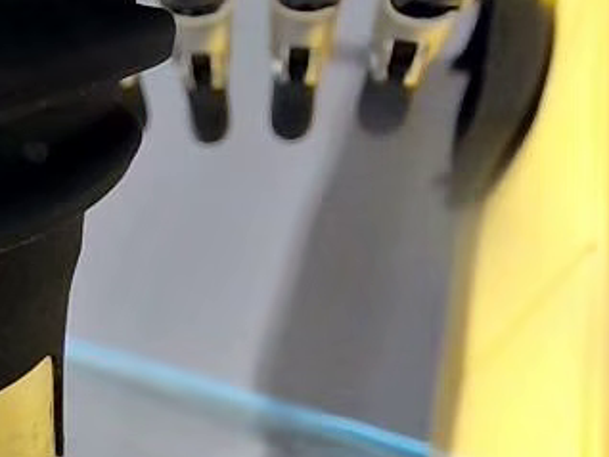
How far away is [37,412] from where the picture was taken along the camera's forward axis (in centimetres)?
6.9

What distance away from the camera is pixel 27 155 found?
5.4 centimetres

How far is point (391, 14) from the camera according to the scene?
13.5 centimetres

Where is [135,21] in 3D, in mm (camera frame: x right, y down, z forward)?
(-17, -21, 56)

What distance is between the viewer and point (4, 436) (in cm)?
6.6

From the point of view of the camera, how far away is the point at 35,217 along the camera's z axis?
55mm

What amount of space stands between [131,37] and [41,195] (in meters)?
0.018

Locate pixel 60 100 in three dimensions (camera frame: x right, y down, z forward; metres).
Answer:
(-0.023, -0.012, 0.052)

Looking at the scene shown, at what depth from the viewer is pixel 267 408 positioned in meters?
0.975

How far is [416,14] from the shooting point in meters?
0.131

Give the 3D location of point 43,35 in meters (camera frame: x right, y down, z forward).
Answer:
(-0.023, -0.017, 0.047)

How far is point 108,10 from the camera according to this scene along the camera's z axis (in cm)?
5.3

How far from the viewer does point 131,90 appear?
0.073m
